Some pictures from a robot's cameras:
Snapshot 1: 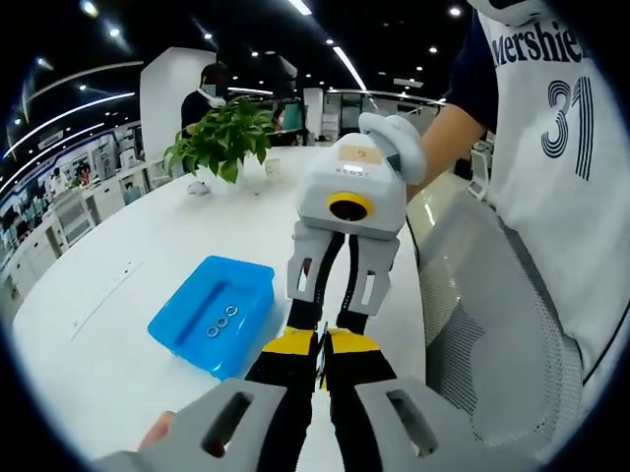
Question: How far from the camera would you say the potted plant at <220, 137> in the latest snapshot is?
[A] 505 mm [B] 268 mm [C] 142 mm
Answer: A

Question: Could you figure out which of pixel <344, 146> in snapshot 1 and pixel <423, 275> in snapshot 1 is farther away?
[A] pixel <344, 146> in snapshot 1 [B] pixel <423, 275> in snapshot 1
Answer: B

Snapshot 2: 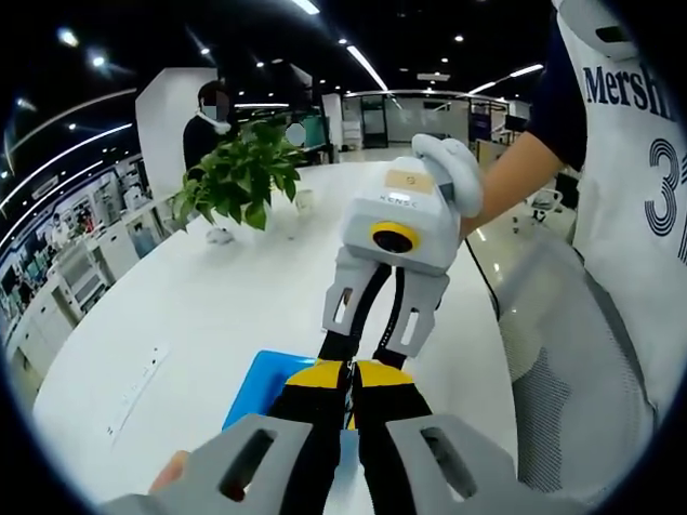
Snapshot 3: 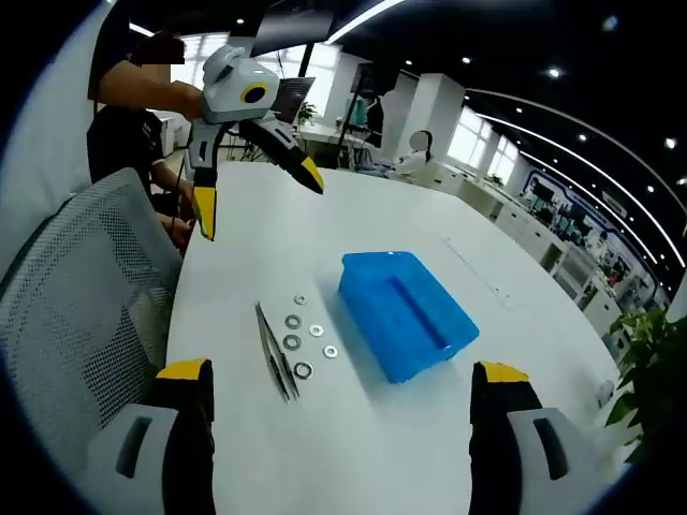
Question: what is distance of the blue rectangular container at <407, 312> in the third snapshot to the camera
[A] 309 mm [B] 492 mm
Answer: A

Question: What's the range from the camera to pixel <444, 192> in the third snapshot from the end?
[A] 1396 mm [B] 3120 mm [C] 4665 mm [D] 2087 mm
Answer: B

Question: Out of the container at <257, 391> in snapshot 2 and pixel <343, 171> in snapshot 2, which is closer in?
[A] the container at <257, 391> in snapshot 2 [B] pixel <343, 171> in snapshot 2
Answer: A

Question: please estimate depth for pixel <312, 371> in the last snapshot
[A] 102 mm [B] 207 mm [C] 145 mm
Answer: B

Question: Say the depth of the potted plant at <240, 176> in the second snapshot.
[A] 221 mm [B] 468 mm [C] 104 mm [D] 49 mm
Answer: B

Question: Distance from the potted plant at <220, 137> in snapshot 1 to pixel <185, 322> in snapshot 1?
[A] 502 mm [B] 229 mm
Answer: A

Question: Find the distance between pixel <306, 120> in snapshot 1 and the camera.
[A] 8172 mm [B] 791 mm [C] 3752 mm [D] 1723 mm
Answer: D

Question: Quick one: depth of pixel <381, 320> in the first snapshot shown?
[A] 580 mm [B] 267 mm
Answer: B

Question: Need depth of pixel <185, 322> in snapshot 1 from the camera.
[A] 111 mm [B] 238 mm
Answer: B

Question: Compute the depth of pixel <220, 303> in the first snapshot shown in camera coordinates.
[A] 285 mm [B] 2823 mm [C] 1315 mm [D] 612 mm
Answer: A

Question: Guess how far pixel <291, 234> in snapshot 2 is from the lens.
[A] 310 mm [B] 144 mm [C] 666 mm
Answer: C

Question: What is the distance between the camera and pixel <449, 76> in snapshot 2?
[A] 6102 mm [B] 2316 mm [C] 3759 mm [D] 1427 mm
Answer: C

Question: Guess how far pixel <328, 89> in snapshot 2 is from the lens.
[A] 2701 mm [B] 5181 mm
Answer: B

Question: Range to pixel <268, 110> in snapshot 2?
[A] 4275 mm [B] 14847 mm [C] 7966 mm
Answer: A

